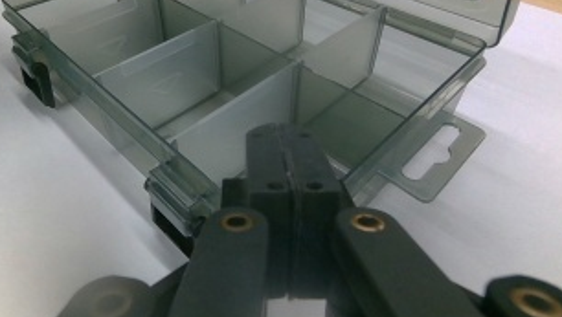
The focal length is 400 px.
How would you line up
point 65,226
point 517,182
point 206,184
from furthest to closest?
point 517,182 > point 65,226 > point 206,184

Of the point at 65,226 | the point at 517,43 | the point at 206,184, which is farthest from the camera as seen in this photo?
the point at 517,43

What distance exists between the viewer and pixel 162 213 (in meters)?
0.126

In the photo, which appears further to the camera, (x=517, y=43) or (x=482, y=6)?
(x=517, y=43)

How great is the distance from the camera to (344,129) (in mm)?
156

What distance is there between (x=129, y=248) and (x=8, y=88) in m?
0.131

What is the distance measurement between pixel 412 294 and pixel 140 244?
112mm

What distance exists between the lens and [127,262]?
0.452 feet

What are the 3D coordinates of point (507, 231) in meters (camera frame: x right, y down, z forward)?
(0.083, 0.027, 0.157)

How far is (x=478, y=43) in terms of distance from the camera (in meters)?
0.168

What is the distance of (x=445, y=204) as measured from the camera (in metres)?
0.165

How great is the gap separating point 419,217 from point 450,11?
0.085 meters

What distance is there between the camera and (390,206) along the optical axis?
162 millimetres

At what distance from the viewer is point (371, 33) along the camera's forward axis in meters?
0.192

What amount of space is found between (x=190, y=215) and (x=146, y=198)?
0.156 ft

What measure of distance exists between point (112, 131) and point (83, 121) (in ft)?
0.134

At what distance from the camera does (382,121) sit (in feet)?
0.456

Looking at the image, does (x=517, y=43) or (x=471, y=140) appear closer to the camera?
(x=471, y=140)

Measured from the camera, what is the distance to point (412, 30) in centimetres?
18.4

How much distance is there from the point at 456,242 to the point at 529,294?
3.93 inches

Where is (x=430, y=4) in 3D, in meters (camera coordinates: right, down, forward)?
(0.063, -0.065, 0.171)

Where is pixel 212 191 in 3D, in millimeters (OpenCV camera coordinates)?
(-17, 8, 95)

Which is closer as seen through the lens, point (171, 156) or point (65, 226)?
point (171, 156)
